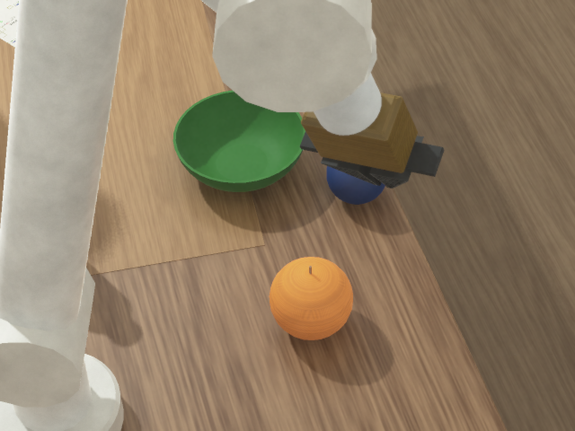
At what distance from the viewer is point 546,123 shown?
2885mm

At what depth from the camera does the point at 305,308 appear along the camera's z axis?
1.379 m

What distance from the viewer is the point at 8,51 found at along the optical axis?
1.745 m

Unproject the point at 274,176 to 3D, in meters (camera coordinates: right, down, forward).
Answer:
(-0.014, -0.042, 1.527)

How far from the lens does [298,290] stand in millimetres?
1383

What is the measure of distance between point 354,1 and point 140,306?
27.08 inches

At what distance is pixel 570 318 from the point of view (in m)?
2.547

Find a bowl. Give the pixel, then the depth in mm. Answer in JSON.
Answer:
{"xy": [237, 143], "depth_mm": 1619}

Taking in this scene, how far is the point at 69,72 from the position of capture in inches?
39.04

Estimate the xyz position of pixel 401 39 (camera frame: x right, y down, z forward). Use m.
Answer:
(0.245, -0.379, 3.072)

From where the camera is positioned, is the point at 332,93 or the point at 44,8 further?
the point at 44,8

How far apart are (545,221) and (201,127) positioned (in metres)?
1.246

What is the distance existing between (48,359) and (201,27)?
2.177ft

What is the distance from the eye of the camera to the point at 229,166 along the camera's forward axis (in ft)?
5.232

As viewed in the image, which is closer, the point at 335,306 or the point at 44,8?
the point at 44,8

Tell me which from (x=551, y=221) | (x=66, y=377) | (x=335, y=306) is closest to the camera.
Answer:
(x=66, y=377)

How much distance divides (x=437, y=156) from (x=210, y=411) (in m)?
0.446

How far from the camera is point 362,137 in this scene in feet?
3.306
